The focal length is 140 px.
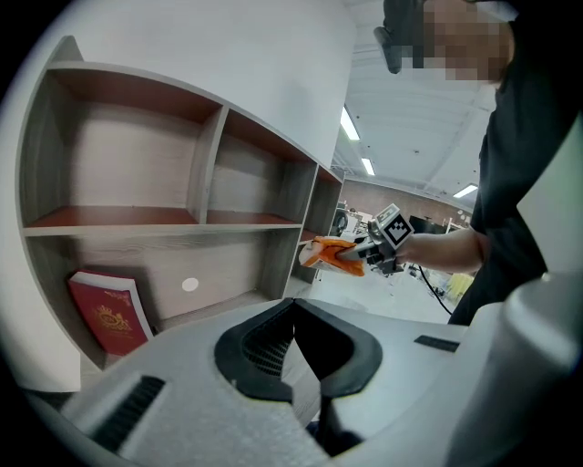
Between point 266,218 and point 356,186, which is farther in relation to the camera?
point 356,186

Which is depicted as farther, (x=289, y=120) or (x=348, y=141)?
(x=348, y=141)

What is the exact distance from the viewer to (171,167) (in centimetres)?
23.2

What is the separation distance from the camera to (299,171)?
0.45 meters

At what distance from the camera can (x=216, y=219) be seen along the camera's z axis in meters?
0.27

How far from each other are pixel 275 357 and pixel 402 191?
5765 mm

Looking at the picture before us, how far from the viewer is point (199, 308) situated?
1.276 feet

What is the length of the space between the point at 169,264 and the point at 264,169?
39.7 centimetres

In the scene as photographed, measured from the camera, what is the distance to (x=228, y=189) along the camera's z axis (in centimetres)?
35.9

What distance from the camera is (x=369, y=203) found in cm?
472.2

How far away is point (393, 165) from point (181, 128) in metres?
4.85

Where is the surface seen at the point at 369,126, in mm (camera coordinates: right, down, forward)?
(1544, -2066, 2116)

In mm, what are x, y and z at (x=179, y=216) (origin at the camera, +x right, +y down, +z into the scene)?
(-213, -27, 221)

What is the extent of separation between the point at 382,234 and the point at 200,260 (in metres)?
0.48

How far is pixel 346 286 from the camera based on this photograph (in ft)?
7.01

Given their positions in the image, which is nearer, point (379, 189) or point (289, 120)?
point (289, 120)

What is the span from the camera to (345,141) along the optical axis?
307.8cm
